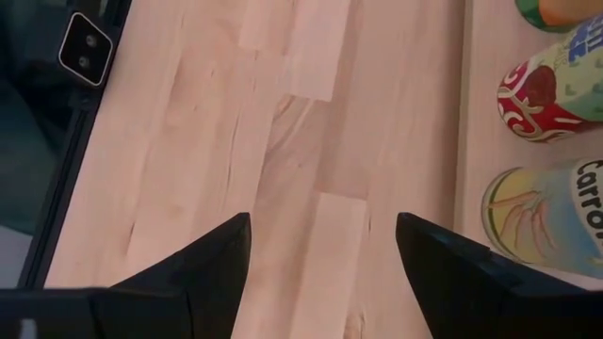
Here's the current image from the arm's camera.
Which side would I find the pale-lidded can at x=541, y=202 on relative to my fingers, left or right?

Hmm, right.

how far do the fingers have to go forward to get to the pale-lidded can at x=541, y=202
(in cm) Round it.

Close to 5cm.

